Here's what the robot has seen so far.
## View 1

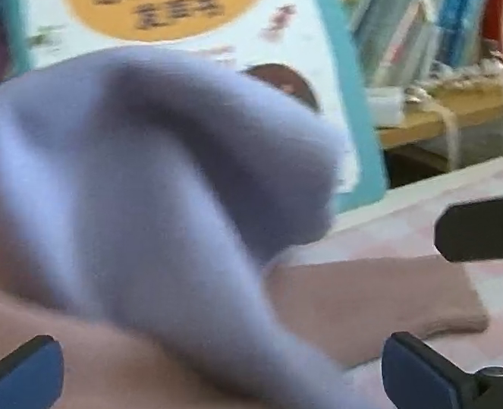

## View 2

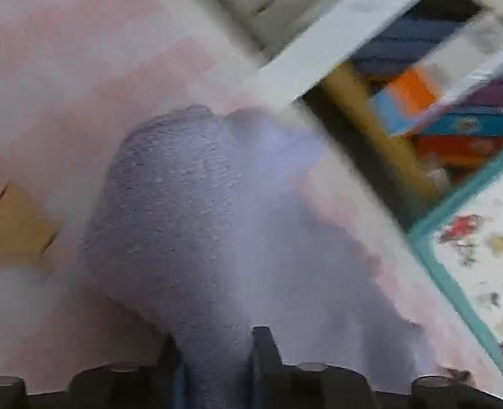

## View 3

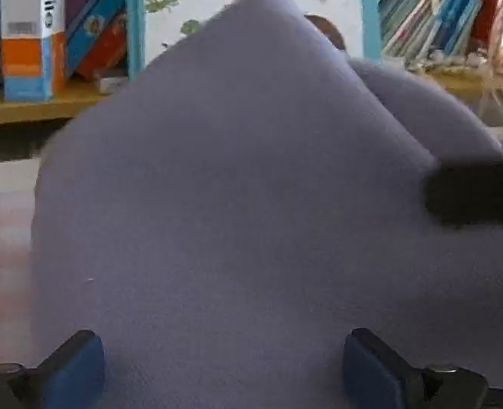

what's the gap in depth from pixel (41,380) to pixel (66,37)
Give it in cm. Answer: About 40.1 cm further away.
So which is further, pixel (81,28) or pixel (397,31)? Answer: Pixel (397,31) is further away.
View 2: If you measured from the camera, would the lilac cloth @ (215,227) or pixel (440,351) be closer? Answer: Going with the lilac cloth @ (215,227).
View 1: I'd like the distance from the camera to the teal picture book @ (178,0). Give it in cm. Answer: Maybe 37.8 cm.
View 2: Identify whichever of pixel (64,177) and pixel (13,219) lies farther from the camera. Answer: The more distant is pixel (64,177).
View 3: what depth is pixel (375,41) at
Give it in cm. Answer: The depth is 53.0 cm.
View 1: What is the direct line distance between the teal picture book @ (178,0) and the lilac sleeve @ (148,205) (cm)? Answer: It comes to 20.7 cm.
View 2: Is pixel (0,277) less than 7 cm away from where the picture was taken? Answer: no
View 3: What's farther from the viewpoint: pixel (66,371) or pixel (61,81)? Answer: My answer is pixel (61,81).
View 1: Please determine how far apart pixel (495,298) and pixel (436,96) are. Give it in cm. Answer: 26.9 cm or so.
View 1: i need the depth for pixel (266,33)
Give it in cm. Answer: 39.5 cm, roughly.
